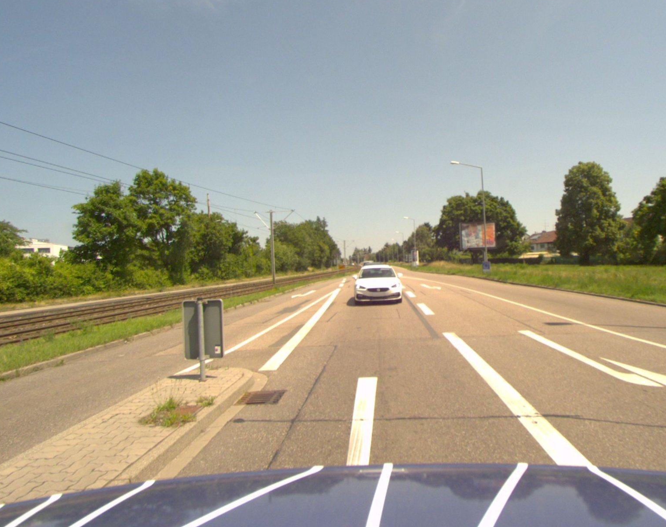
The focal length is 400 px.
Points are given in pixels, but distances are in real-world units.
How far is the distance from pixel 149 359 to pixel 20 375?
76.1 inches

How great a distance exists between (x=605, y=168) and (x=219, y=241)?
51.5 metres

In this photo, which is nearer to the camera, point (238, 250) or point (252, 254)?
point (238, 250)

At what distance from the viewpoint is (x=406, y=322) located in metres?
10.8

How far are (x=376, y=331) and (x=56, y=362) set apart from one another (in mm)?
6413

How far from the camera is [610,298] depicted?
44.4ft

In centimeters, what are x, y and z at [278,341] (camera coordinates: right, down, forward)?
(-113, 177, 928)

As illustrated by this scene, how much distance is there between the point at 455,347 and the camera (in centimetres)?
729

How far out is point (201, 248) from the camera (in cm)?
4872

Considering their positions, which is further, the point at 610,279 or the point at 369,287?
the point at 610,279

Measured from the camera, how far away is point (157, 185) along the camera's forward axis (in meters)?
40.0

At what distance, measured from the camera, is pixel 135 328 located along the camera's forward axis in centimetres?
1212

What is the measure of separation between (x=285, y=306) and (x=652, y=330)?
1311 centimetres

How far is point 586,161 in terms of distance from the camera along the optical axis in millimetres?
52141

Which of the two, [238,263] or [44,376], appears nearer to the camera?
[44,376]

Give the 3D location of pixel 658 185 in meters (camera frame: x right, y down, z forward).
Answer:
(33.25, -7.93, 36.06)

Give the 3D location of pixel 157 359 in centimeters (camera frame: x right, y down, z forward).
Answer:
(-345, 194, 865)

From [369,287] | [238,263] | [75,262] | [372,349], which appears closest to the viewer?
[372,349]

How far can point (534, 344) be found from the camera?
7.17m

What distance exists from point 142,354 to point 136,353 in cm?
19

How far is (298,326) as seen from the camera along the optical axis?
1144cm

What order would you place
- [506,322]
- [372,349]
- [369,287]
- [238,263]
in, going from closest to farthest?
[372,349] < [506,322] < [369,287] < [238,263]

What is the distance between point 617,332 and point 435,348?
4.24 metres
